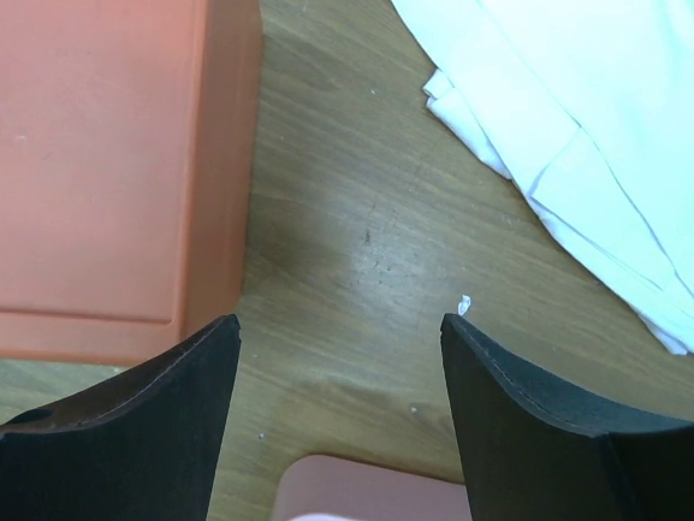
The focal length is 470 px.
how much further back is the point at column 496, row 206 compared to the point at column 52, row 100
[m] Answer in JSON. Answer: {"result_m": 0.163}
Estimate the real-world distance between the point at column 374, row 480 and the point at column 52, row 100. [m] Answer in JSON. Answer: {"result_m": 0.248}
What's the z-distance of the point at column 347, row 69 from the camera? [m] Answer in JSON. Answer: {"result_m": 0.289}
